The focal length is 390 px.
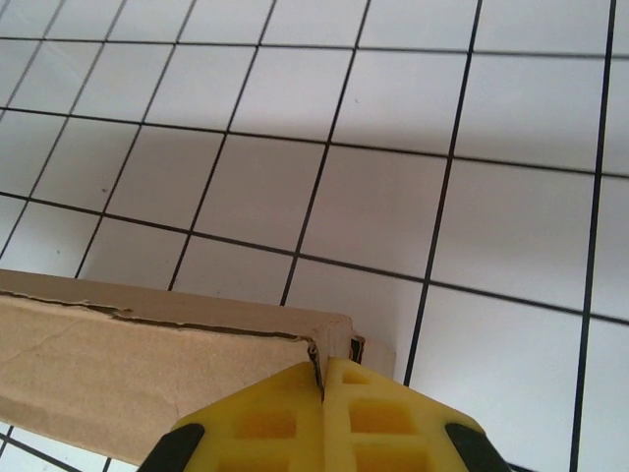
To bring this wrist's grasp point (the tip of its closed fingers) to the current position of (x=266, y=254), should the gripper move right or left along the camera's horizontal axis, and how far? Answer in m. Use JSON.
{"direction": "left", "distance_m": 0.040}

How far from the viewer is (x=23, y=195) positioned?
39.9 centimetres

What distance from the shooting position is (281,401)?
0.071 m

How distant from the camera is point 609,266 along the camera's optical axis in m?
0.250

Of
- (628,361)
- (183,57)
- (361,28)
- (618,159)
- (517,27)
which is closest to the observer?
(628,361)

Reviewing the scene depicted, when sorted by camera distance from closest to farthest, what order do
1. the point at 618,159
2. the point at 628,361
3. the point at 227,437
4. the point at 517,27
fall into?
the point at 227,437, the point at 628,361, the point at 618,159, the point at 517,27

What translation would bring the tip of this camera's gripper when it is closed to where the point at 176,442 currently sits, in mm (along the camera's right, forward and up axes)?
(-23, -34, 3)

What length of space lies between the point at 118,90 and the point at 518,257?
1.370 ft

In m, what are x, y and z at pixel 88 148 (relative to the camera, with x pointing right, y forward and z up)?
(-0.232, 0.397, 0.094)

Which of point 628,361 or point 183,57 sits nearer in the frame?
point 628,361

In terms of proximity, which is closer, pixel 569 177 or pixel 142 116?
pixel 569 177

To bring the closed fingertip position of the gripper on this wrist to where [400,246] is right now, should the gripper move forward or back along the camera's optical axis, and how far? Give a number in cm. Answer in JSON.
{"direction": "forward", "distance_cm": 19.4}

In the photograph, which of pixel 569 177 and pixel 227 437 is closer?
pixel 227 437

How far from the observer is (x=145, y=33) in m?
0.431

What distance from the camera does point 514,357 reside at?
24.7 cm

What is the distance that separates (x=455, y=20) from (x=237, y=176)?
23.5 cm

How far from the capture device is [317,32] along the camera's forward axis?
37.0cm

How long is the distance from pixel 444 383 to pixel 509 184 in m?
0.149

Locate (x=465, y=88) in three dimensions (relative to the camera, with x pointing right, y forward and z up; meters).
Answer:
(0.123, 0.314, 0.124)

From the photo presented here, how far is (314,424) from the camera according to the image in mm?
64

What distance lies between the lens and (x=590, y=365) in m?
0.236

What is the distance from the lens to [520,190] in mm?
279

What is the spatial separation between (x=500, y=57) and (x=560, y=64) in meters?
0.044

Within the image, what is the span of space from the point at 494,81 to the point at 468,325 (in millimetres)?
197

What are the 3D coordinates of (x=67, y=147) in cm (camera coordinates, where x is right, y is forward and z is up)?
(-26.0, 40.5, 9.8)

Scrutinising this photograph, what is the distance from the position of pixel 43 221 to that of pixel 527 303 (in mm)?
432

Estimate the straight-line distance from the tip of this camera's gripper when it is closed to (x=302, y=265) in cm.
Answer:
20.9
